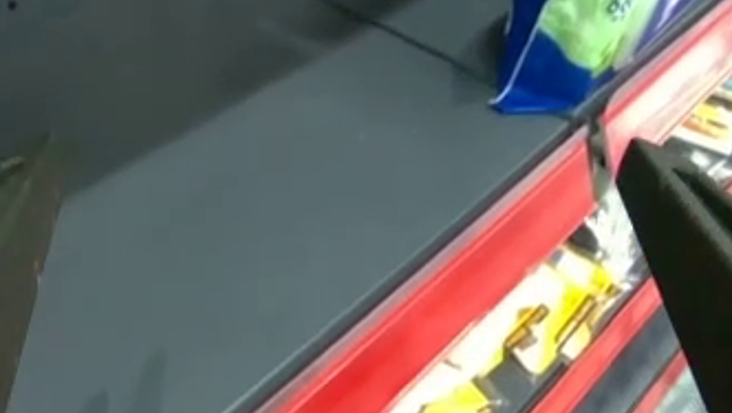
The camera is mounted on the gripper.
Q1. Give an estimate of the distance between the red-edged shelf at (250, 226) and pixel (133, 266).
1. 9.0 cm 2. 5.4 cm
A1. 2

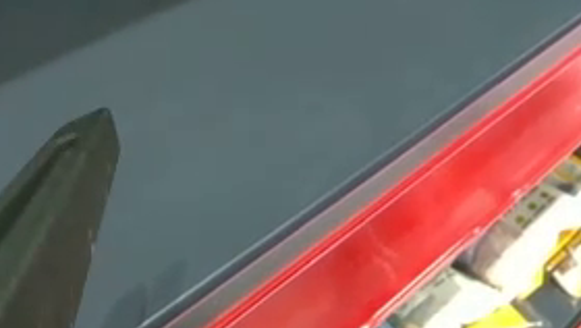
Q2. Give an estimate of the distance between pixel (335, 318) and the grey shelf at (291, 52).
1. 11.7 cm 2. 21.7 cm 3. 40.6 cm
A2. 1

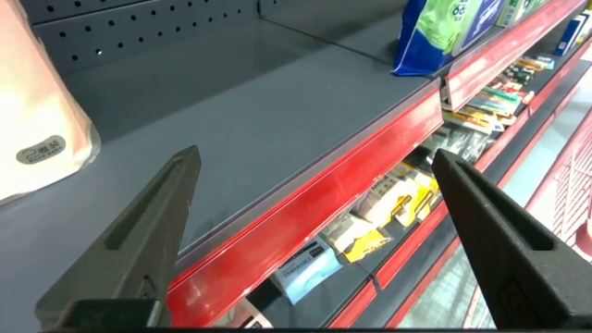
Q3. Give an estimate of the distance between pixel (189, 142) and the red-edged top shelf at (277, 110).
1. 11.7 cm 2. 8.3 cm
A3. 2

